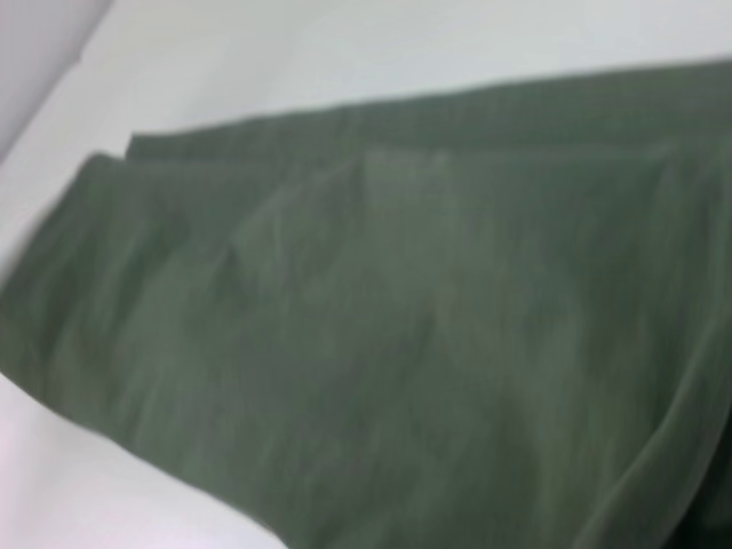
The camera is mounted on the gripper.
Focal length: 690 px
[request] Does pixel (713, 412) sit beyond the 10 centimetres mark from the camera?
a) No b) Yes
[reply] b
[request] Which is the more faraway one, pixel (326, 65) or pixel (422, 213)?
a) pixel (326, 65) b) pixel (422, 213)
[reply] a
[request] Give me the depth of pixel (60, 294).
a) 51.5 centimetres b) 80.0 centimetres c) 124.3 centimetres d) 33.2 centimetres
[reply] a
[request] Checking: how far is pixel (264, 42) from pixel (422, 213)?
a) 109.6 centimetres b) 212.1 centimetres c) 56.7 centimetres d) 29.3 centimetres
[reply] d
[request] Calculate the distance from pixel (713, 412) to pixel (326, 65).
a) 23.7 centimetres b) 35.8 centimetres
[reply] b
